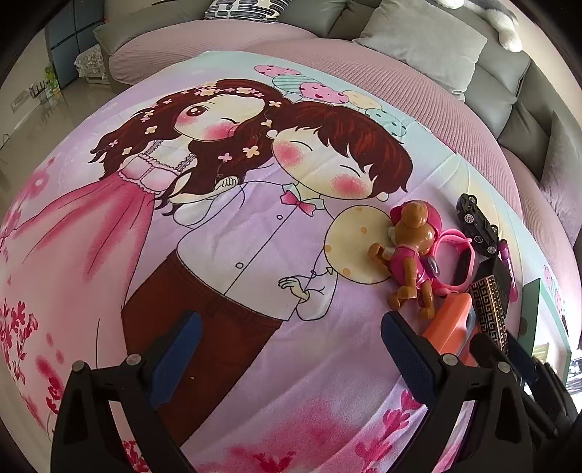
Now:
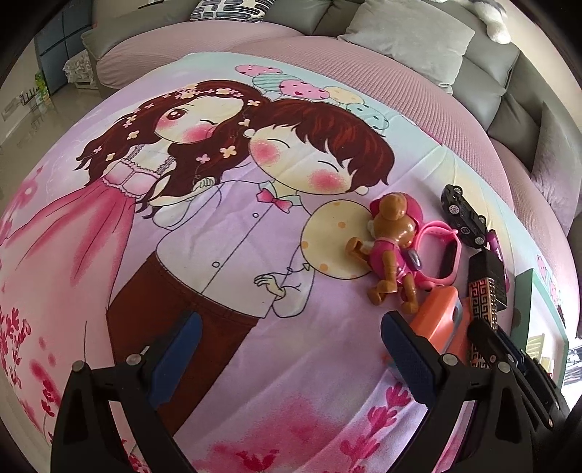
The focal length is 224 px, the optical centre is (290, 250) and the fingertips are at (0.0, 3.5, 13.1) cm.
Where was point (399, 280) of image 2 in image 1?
[418, 286]
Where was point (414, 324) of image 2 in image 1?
[430, 330]
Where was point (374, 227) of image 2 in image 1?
[396, 234]
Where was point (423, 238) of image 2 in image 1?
[440, 246]
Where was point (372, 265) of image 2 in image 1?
[392, 270]
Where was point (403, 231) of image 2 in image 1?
[423, 239]
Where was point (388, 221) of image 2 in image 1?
[410, 228]
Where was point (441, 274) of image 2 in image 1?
[455, 281]
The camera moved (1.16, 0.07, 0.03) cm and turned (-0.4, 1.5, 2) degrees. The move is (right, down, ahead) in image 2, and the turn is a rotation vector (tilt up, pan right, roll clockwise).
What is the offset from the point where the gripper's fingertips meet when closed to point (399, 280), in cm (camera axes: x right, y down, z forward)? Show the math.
Match in image 1: (418, 286)
Lens distortion: too large to triangulate
Depth by eye ≈ 13.2 cm
Right of the camera ≈ 7.1 cm
Down from the camera ≈ 1.9 cm
Offset = (right, down, depth) − fingertips = (7.1, 1.9, 13.2) − (0.0, 3.5, 13.1) = (7.1, -1.6, 0.1) cm
Would closing now pinch that exact spot? no
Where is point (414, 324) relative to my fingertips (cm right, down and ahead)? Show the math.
Match in image 1: (430, 330)
Lens distortion: too large to triangulate
Depth by eye ≈ 11.8 cm
Right of the camera ≈ 7.7 cm
Down from the camera ≈ 4.6 cm
Offset = (right, down, depth) − fingertips = (7.7, 4.6, 11.8) − (0.0, 3.5, 13.1) = (7.7, 1.1, -1.3) cm
Would closing now pinch that exact spot? no
